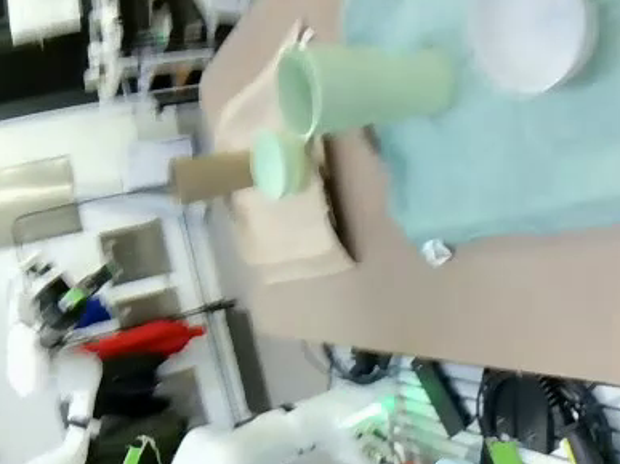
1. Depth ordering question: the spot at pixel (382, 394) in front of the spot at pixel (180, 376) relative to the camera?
Yes
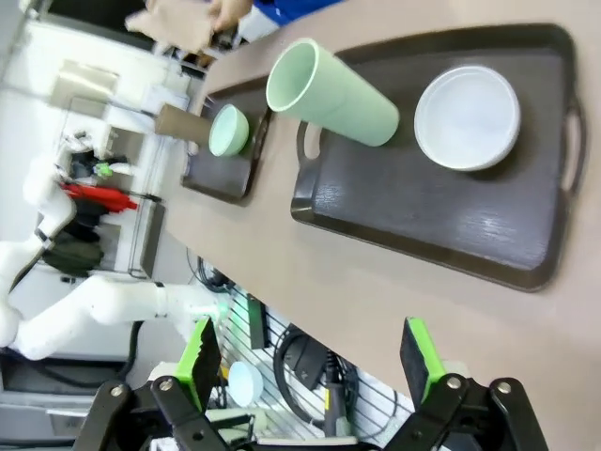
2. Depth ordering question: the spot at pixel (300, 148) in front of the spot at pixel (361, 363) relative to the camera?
No
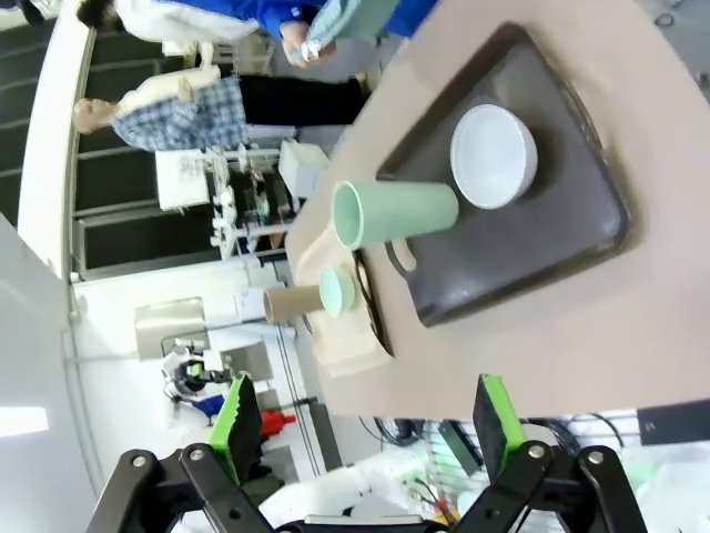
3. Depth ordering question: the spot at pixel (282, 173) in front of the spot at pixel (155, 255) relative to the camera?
Yes
